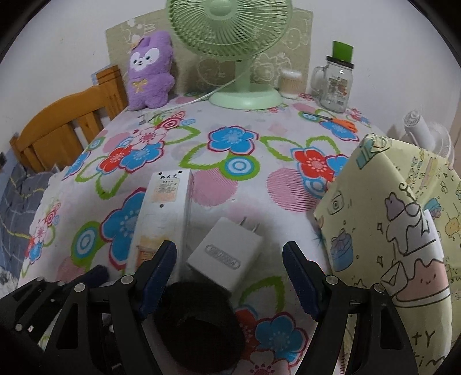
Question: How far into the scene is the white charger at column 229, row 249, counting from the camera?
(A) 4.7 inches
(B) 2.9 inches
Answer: A

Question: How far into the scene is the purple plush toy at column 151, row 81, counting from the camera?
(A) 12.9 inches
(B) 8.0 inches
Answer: A

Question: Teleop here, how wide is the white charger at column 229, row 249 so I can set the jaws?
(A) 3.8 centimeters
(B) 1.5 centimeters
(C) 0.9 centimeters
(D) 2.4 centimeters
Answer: A

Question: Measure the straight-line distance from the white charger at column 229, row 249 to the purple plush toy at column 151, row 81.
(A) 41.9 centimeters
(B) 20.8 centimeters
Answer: A

